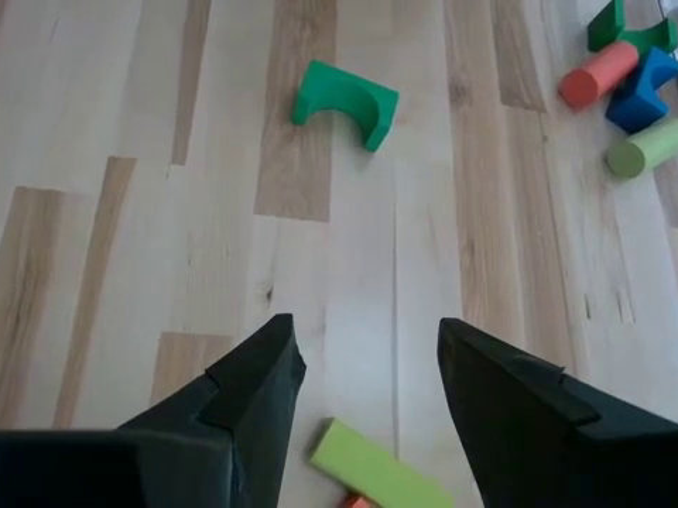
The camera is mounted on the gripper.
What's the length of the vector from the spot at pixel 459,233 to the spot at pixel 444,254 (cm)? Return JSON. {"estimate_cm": 2.0}
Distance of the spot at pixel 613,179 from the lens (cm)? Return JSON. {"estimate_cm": 35.5}
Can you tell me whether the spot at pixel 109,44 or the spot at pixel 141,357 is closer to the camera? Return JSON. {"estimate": "spot at pixel 141,357"}
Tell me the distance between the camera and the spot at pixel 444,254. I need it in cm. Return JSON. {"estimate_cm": 29.7}
